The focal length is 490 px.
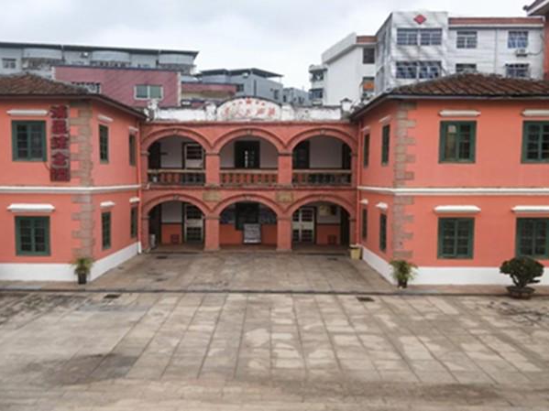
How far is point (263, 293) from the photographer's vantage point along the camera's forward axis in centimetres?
1693

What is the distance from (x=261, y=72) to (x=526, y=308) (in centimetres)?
5221

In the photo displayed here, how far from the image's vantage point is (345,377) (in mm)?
10108

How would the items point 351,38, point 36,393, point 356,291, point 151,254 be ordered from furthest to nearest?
1. point 351,38
2. point 151,254
3. point 356,291
4. point 36,393

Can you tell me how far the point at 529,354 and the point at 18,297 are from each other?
588 inches

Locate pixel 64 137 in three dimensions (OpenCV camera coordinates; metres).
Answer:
(-7.58, -2.45, 17.26)

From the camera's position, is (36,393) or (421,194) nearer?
(36,393)

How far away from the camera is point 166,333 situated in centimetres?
1254

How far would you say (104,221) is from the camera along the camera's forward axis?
1952 centimetres

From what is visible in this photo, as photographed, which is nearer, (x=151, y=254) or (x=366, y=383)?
(x=366, y=383)

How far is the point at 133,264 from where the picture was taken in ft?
70.4

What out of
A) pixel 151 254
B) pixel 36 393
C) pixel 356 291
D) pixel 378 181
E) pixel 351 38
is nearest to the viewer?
pixel 36 393

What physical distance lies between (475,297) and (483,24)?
113 feet

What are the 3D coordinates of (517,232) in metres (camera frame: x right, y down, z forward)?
(8.77, 0.96, 18.24)

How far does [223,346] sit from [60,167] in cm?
990

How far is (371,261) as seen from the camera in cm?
2169

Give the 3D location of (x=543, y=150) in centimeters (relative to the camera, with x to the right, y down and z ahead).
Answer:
(967, -199, 1824)

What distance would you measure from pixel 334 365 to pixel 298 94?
5967cm

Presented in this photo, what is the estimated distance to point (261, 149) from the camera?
26.8 meters

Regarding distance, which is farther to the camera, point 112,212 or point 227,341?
point 112,212

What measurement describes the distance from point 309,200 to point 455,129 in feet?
28.6

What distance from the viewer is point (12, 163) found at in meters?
17.5

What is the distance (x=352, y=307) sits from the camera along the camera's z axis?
15.4 m
